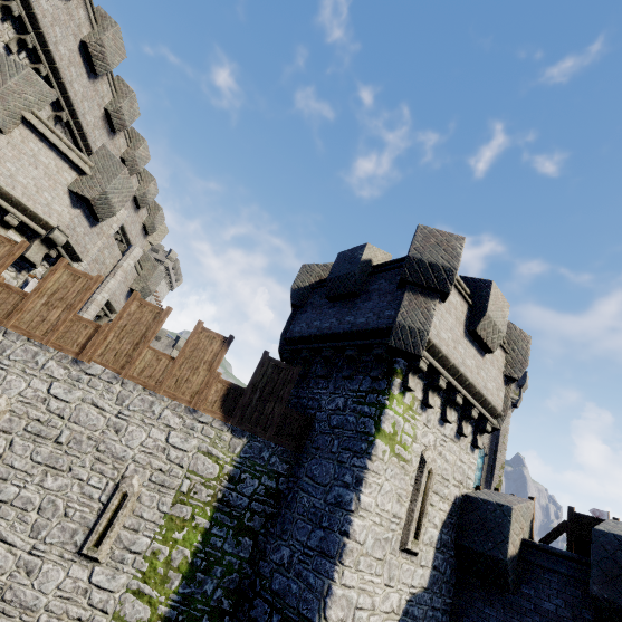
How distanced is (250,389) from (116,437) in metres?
3.32

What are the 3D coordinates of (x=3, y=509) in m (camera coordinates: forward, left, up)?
(7.78, 6.47, -4.22)

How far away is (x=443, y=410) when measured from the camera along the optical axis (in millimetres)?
9747

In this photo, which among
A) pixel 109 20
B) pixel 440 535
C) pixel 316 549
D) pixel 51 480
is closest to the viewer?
pixel 316 549

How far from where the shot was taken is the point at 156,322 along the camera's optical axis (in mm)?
9949

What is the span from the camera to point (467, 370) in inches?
393

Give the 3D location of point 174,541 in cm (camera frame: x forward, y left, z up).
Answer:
(816, 308, -525)

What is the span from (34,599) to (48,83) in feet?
56.1

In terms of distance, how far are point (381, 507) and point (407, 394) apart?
265cm

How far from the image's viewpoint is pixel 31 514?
7.85 metres

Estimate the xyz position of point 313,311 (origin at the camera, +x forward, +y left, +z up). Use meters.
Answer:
(12.33, -0.11, -0.01)

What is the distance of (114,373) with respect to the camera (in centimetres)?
928

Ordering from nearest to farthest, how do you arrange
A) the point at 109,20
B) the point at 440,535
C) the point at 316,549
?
1. the point at 316,549
2. the point at 440,535
3. the point at 109,20

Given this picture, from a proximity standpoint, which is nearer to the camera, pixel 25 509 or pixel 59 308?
pixel 25 509

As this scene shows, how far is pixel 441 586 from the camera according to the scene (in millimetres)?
8835

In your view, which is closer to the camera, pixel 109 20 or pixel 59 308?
pixel 59 308

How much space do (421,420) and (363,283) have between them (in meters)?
4.36

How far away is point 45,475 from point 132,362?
9.70 ft

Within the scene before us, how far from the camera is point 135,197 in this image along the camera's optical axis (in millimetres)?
23129

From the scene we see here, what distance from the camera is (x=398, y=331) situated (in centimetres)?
881

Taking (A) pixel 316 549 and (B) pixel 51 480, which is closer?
(A) pixel 316 549

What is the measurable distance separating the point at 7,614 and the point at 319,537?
6.27 m

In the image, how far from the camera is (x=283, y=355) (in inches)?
483
